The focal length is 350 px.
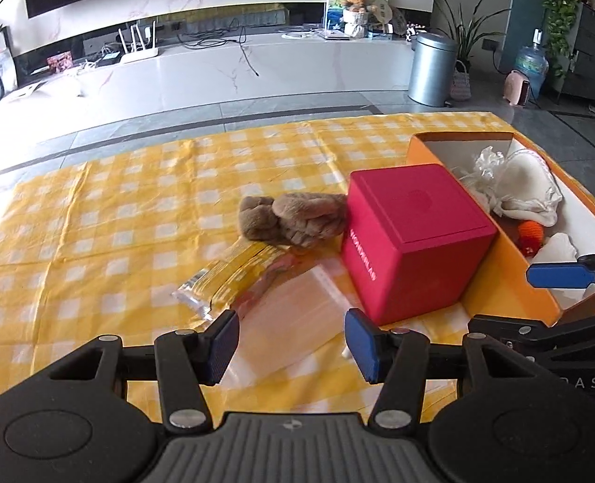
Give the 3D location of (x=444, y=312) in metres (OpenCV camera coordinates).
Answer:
(0.165, 0.081, 0.366)

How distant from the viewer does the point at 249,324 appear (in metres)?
0.340

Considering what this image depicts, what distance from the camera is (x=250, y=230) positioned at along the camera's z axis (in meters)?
0.388

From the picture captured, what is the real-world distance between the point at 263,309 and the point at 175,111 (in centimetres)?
154.6

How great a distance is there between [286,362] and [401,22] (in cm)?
208.8

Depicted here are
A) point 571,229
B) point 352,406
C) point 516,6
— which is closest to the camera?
point 352,406

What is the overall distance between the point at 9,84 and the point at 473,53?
9.823ft

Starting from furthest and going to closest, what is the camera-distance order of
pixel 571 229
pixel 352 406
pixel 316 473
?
1. pixel 571 229
2. pixel 352 406
3. pixel 316 473

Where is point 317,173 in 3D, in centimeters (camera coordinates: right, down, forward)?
(3.2, -10.5, 53.8)

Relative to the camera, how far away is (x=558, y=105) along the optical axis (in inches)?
83.37

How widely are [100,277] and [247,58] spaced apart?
4.860 feet

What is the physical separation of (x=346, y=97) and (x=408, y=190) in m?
1.593

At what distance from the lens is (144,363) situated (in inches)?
3.59

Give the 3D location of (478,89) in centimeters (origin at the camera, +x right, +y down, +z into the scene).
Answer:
(126.4, -105.2, 205.1)

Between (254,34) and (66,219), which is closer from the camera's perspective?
(66,219)

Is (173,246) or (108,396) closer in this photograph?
(108,396)

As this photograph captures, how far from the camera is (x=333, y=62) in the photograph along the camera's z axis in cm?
166.3

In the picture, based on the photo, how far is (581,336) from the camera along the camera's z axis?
4.62 inches

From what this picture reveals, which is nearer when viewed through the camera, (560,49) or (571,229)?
(571,229)

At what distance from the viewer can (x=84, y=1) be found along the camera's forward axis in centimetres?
122.3

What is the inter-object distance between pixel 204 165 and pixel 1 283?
37.4cm

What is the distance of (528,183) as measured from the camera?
0.443 meters

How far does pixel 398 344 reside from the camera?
4.18 inches
